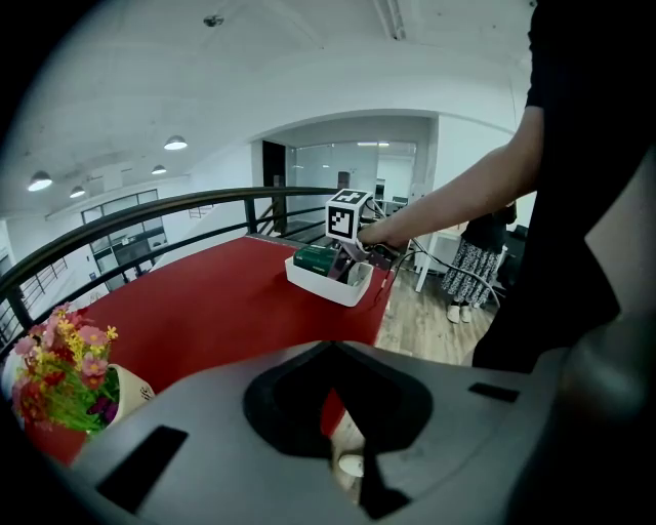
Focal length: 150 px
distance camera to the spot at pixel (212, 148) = 3.1 m.
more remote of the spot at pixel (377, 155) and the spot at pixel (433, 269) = The spot at pixel (377, 155).
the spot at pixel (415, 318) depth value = 1.2 m.
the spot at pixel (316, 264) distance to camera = 0.4 m.
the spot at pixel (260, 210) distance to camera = 2.6 m.
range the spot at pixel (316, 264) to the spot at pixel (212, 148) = 5.3 m.
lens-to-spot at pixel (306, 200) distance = 4.6 m.
